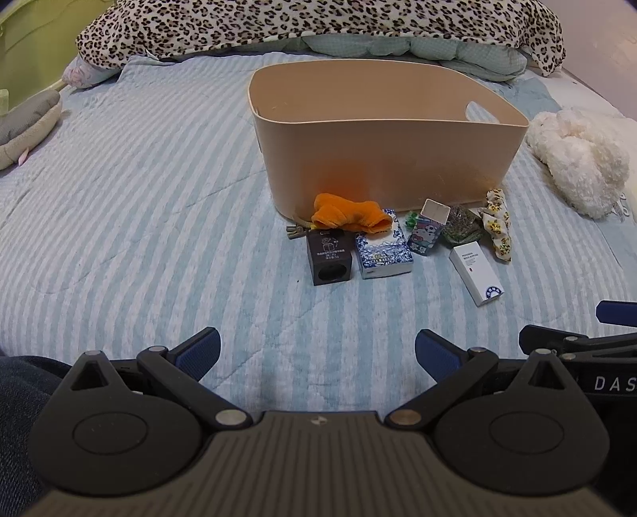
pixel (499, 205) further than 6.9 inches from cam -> yes
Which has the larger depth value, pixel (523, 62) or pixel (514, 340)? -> pixel (523, 62)
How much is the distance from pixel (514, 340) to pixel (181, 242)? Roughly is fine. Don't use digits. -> thirteen inches
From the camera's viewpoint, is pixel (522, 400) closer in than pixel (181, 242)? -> yes
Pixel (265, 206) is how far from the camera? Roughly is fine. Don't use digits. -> twelve inches
